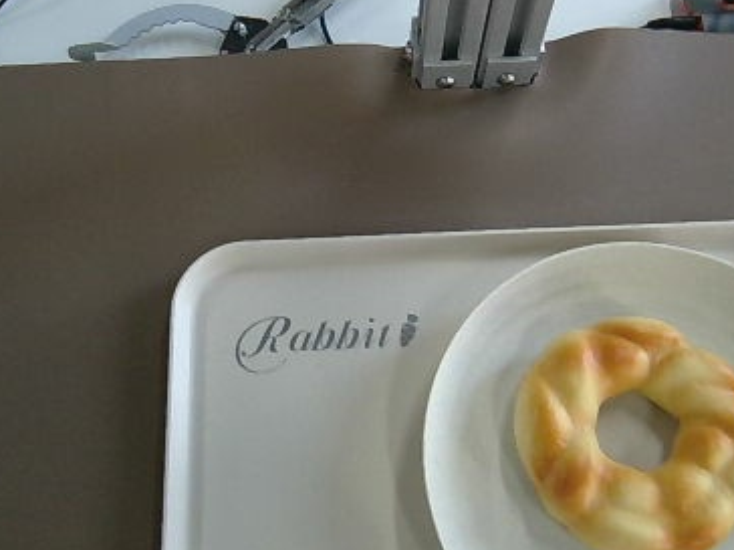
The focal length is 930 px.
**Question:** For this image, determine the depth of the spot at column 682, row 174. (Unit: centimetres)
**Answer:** 48.2

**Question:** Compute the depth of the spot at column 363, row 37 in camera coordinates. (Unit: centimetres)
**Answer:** 64.6

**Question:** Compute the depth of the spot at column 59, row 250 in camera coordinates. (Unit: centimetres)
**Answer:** 46.4

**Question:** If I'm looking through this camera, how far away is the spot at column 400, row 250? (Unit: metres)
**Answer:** 0.460

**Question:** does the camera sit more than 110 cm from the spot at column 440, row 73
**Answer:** No.

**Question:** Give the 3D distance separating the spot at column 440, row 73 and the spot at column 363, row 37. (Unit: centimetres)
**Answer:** 17.4

